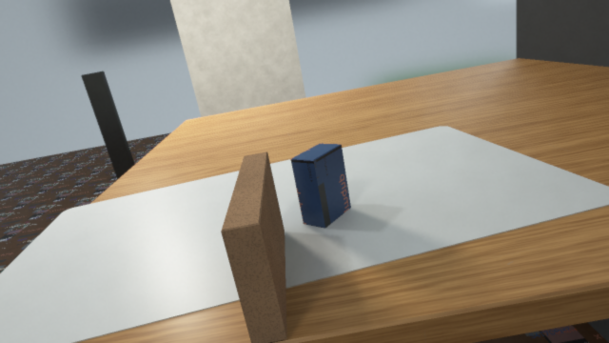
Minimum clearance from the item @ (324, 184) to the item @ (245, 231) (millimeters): 21
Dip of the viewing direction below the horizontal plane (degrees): 19
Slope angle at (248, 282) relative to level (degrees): 90
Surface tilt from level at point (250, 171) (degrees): 0
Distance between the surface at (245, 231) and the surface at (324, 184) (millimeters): 164
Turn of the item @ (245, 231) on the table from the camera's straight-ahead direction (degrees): 0
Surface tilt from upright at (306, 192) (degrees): 0
